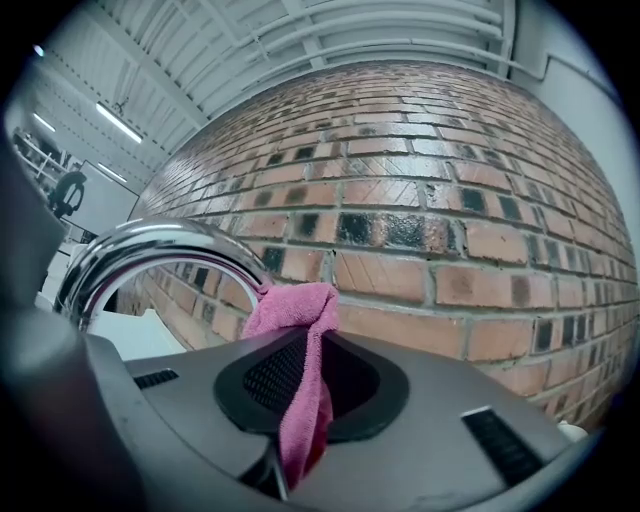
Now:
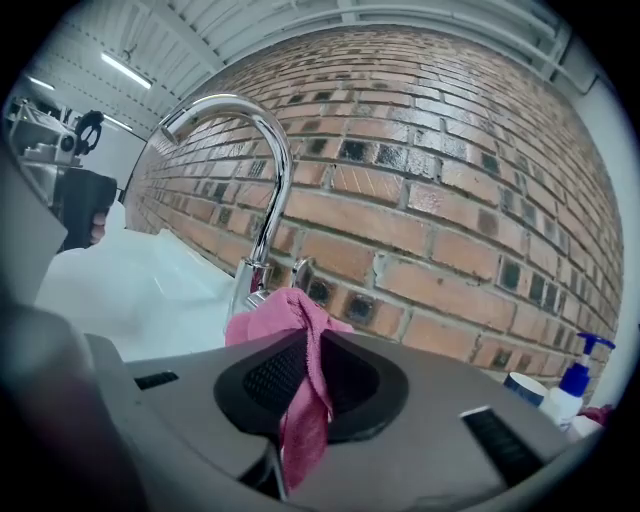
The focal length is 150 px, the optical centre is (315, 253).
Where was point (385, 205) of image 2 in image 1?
[408, 305]
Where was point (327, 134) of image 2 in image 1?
[317, 206]
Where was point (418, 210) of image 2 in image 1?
[449, 304]
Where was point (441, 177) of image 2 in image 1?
[468, 249]
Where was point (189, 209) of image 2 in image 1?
[172, 292]
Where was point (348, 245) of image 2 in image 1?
hidden
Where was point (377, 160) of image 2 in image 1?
[388, 240]
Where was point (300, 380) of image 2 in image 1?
on the gripper
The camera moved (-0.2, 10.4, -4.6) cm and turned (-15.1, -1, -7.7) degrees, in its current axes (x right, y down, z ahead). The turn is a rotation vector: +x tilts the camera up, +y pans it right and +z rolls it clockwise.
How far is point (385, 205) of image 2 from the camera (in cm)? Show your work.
Same point in image 1: (408, 305)
Lens distortion: too large to triangulate
Depth by eye ≈ 20.6 cm
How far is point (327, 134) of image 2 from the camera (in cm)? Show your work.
Same point in image 1: (317, 206)
Lens distortion: too large to triangulate
Depth by eye ≈ 25.2 cm
